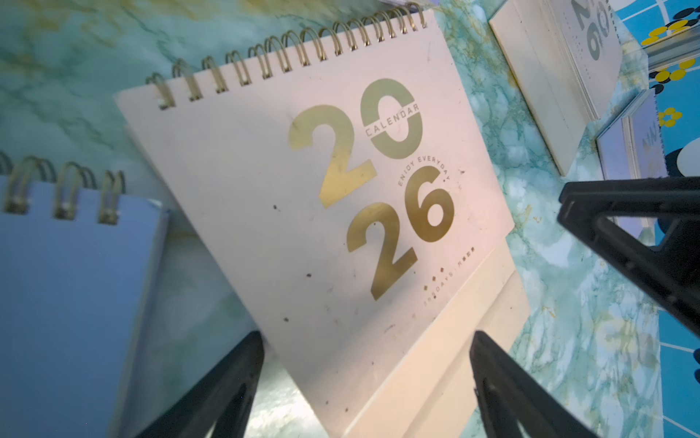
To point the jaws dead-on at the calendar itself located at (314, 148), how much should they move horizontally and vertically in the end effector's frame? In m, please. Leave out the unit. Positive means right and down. (-0.020, -0.062)
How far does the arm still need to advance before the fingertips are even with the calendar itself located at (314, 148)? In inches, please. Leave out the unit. 1.6
